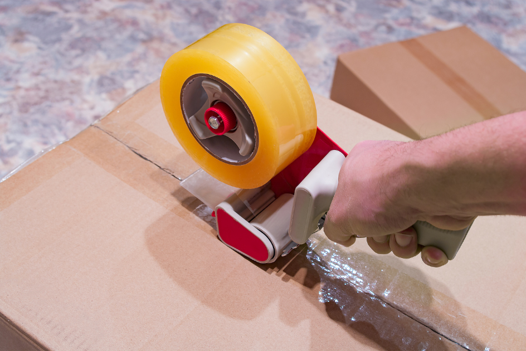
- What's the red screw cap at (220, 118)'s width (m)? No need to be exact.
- 0.03 m
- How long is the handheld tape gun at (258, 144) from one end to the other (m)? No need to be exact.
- 0.28 m
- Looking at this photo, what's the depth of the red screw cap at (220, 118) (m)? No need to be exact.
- 0.48 m
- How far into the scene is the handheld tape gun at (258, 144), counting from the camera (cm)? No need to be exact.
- 48 cm
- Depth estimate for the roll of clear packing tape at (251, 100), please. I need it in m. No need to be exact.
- 0.46 m
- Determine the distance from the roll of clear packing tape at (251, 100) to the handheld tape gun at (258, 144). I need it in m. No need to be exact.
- 0.04 m
